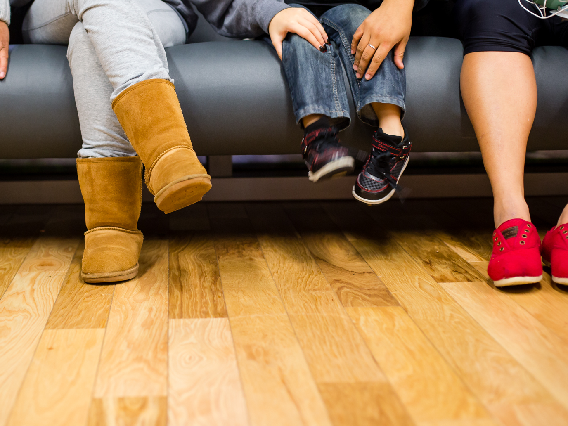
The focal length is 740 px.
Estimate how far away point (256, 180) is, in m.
2.195
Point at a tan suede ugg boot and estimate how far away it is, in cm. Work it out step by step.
Location: (161, 144)
Opposite edges: (138, 85), (188, 205)
Size in the image = sqrt((188 - 138)**2 + (205 - 85)**2) = 130 px
True size ~ 24.0 cm
Distance = focal length * true size / size in the image = 740 * 24.0 / 130 = 136.6 cm
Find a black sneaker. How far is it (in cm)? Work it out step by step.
Location: (382, 168)
Opposite edges: (366, 202), (397, 137)
Size in the image = sqrt((397 - 366)**2 + (202 - 137)**2) = 72 px
True size ~ 14.9 cm
Distance = focal length * true size / size in the image = 740 * 14.9 / 72 = 153.1 cm
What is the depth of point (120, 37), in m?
1.430
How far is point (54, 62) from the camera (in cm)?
160.2
